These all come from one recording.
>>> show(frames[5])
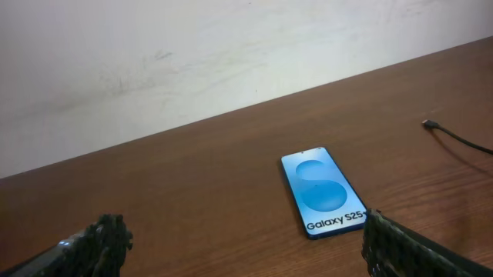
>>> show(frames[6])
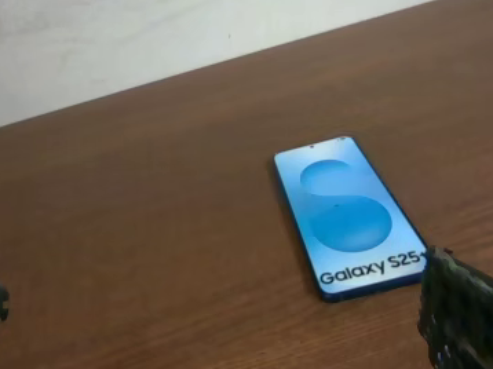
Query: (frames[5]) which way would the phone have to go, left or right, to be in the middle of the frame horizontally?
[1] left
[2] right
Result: 1
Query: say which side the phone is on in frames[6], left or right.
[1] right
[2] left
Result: 1
